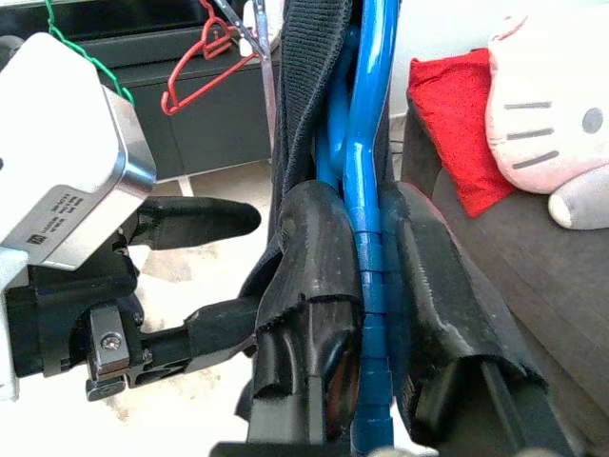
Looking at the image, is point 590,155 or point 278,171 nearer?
point 278,171

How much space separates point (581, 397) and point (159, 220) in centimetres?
74.1

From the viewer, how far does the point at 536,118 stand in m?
0.615

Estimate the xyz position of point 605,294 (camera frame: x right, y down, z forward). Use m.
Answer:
(0.440, 0.106, 0.557)

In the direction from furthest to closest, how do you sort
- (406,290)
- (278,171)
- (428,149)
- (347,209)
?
(428,149)
(278,171)
(347,209)
(406,290)

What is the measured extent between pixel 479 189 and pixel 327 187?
72.7cm

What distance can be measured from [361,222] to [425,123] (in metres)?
0.755

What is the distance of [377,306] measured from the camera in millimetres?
74

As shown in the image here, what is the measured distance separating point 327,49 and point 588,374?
2.318 feet

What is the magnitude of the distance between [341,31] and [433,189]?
83.4cm

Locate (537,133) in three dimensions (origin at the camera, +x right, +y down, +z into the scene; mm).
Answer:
(377, -144, 618)

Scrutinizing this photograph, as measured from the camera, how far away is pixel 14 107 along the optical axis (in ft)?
0.282

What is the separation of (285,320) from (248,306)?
97 millimetres

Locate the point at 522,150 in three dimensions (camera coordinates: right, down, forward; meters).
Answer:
(0.361, -0.118, 0.631)

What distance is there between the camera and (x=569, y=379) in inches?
24.88

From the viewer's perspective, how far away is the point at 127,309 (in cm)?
13.4

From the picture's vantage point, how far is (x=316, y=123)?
9.9 cm

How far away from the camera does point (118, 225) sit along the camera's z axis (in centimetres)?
9.9

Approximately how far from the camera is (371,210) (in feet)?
0.271

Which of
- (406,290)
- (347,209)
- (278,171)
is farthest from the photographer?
(278,171)

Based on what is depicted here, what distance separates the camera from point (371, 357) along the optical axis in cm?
7.4

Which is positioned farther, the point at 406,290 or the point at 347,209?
the point at 347,209

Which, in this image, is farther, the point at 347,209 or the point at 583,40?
the point at 583,40
